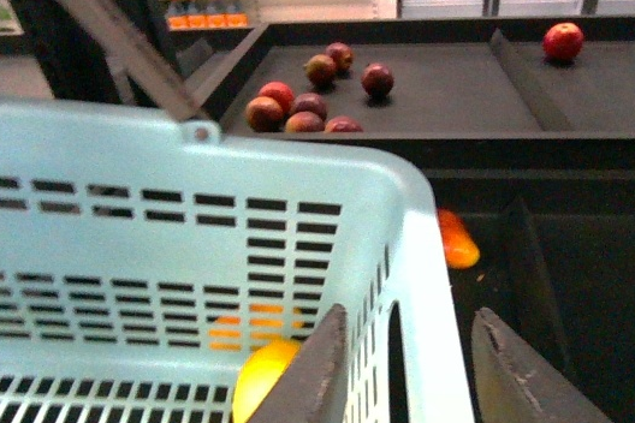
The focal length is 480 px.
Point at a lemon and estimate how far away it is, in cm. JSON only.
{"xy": [267, 363], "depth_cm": 31.8}
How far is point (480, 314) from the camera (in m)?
0.098
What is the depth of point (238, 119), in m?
1.079
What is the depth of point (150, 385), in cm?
35.8
